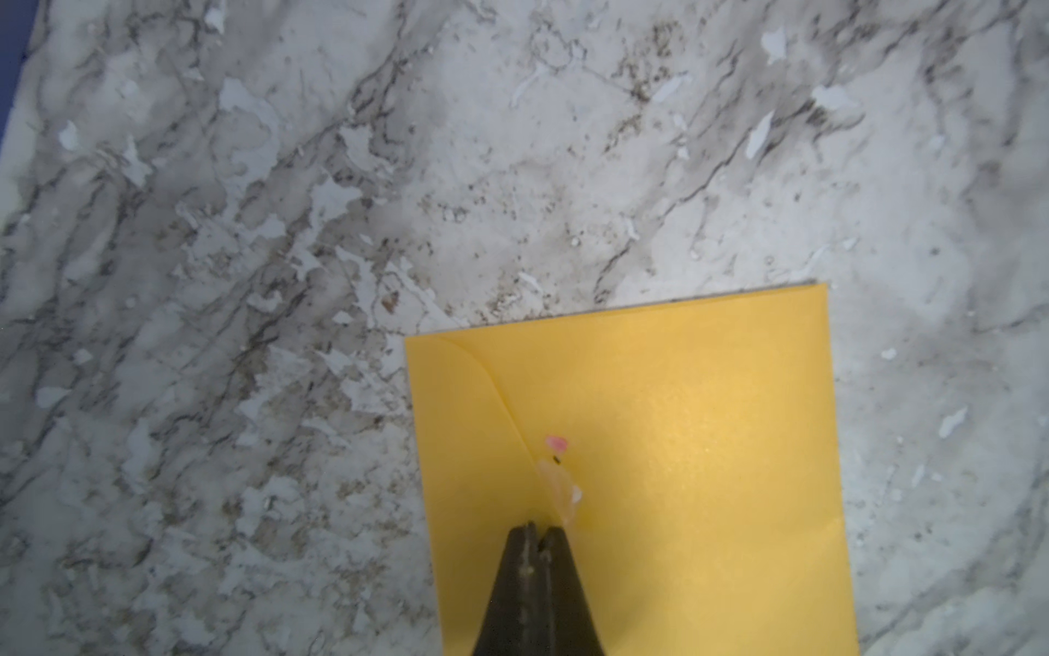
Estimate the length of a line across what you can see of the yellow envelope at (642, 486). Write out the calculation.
Physical size ≈ 10.8 cm
Edge pixels: (425, 506), (839, 469)
Size in pixels = √((839 − 425)² + (506 − 469)²) = 416 px
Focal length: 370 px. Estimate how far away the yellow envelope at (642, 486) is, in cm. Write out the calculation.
Depth = focal length × physical size ÷ size in pixels = 370 × 10.8 ÷ 416 = 9.6 cm
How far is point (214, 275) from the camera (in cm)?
9.5
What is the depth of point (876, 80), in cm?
9.2
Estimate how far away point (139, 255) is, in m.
0.095
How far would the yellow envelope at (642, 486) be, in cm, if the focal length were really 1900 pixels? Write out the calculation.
Depth = focal length × physical size ÷ size in pixels = 1900 × 10.8 ÷ 416 = 49.3 cm
